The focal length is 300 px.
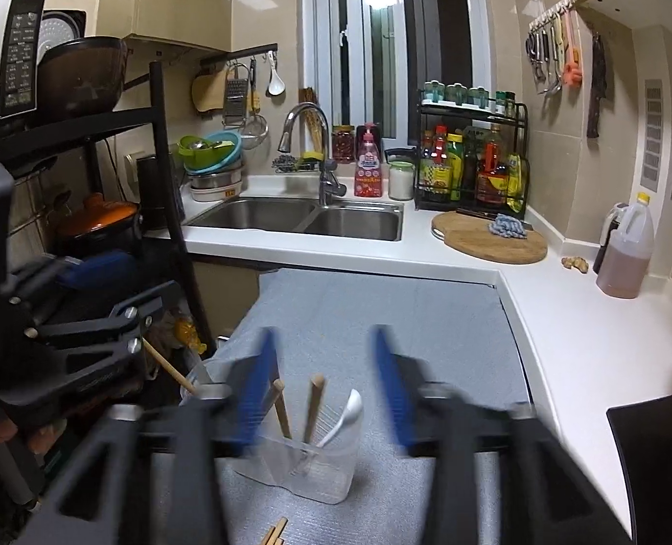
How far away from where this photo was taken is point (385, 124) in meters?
1.12

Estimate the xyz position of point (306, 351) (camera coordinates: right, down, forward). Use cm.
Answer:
(-4.7, 12.8, 47.6)

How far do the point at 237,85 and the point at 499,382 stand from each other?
1.34 metres

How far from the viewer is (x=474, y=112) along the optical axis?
0.83 metres

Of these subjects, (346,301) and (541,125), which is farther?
(541,125)

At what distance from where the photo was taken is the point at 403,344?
1.587 feet

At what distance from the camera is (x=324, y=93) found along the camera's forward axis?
113.2 centimetres

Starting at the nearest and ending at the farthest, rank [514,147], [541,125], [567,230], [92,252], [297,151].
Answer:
[92,252] < [567,230] < [541,125] < [514,147] < [297,151]

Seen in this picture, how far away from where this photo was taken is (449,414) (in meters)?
0.07

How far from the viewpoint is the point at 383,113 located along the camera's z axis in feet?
3.64

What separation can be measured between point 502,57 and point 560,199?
623mm

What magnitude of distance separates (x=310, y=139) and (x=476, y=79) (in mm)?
734

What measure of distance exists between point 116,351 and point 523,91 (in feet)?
4.14

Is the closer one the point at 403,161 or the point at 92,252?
the point at 92,252

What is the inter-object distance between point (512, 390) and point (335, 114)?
1200 mm

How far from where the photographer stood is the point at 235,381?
0.08 meters

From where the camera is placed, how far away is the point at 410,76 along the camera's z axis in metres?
0.99

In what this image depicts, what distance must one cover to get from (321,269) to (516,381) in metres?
0.49

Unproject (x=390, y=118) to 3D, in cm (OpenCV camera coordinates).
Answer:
(22.9, -63.0, 110.5)

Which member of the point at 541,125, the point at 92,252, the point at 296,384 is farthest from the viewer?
the point at 541,125

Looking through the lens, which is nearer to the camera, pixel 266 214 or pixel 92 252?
pixel 92 252

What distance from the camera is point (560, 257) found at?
0.65 m

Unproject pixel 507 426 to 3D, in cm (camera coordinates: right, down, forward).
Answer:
(4.7, 4.2, 6.4)
